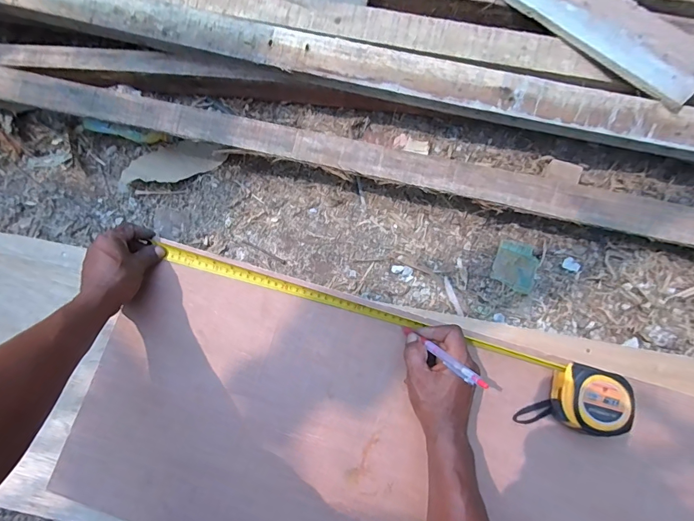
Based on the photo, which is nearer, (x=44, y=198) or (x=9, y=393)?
(x=9, y=393)

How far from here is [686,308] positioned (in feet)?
1.98

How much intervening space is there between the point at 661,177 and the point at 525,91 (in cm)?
28.2

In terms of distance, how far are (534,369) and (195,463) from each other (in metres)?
0.44

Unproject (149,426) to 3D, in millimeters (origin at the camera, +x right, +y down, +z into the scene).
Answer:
(-247, 206, 446)

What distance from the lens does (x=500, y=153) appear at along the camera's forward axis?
673 millimetres

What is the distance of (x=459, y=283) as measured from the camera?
0.58m

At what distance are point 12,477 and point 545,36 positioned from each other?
957mm

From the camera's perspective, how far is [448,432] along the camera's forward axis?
1.321 feet

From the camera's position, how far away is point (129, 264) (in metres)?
0.44

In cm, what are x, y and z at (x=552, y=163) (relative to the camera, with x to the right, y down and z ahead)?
(31.5, -14.7, 64.8)

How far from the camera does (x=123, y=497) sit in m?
0.42

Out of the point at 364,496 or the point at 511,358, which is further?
the point at 511,358

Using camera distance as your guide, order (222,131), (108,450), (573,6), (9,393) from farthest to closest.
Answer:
(573,6) → (222,131) → (108,450) → (9,393)

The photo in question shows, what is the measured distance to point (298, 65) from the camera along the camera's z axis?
0.59 meters

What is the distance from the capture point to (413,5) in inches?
26.71

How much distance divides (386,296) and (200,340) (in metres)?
0.27

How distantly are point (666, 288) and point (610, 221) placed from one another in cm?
14.1

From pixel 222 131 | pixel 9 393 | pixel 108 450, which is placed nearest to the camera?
pixel 9 393

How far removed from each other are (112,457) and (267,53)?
58.7cm

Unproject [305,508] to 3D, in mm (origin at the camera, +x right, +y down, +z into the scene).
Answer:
(-51, 300, 441)

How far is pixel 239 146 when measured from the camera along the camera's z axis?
58.2 centimetres

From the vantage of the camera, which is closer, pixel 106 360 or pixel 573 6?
pixel 106 360
